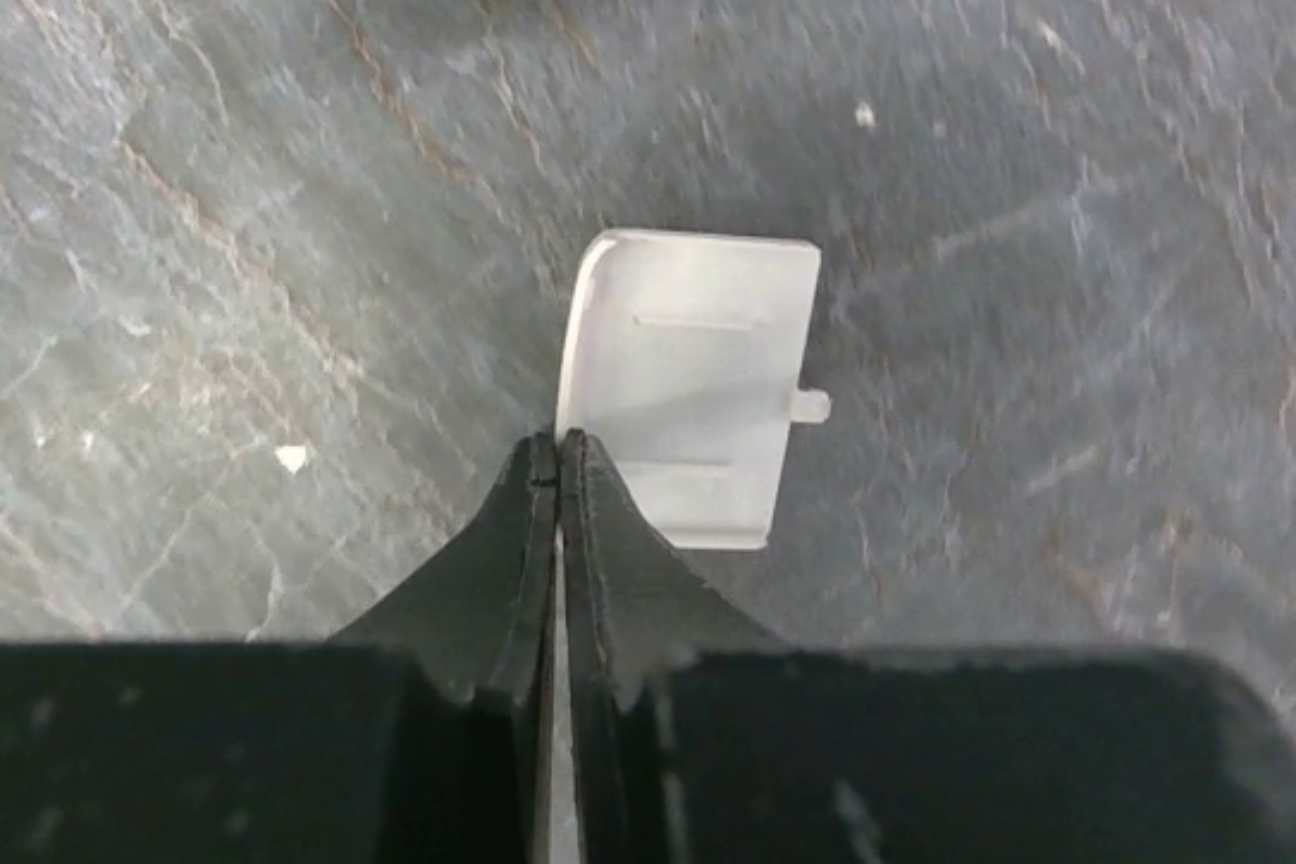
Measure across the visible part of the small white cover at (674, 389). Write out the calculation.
Actual size ≈ 4.0 cm
Endpoints: (561, 381), (825, 400)
Size in pixels = sqrt((825 - 561)^2 + (400 - 381)^2) = 265 px
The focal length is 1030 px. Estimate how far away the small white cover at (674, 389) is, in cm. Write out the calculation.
Depth = focal length * actual size / size in pixels = 1030 * 4.0 / 265 = 15.5 cm
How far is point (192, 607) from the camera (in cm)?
16.1
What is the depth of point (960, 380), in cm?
15.6
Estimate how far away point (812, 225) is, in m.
0.148
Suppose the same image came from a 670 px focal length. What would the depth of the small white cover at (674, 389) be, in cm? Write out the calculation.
Depth = focal length * actual size / size in pixels = 670 * 4.0 / 265 = 10.1 cm
